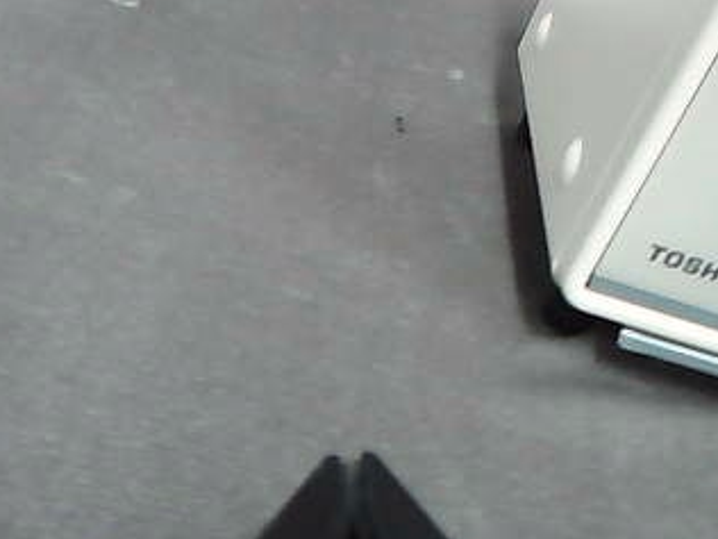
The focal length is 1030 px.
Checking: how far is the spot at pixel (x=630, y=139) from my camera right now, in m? It's 0.324 m away.
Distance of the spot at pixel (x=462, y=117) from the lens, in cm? It's about 51.1 cm away.
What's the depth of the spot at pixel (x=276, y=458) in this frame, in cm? Approximately 28.9 cm.
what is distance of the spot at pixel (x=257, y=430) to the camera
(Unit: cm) It's roughly 29.5 cm from the lens.
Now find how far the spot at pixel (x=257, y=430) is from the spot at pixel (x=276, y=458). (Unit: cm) I get 1.1 cm.
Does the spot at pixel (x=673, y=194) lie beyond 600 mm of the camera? Nope
